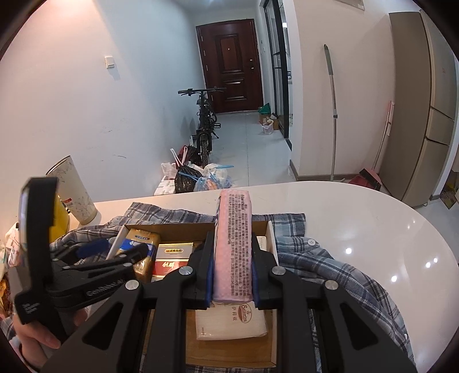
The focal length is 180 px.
**Give me the width of the pink rectangular packet, please. (Unit: centimeters) Digits only.**
2.0

**What is the depth value of the pink rectangular packet, in centimeters? Digits only.**
10.4

